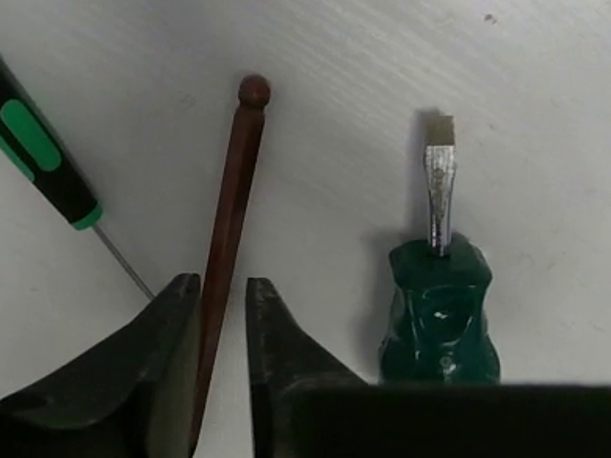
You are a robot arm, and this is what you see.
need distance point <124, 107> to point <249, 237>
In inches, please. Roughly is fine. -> 2
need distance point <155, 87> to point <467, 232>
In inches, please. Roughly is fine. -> 4
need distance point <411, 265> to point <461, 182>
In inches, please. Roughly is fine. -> 1
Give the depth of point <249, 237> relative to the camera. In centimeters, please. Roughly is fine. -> 18
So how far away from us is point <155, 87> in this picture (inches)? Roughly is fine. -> 6
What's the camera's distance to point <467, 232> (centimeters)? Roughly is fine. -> 18
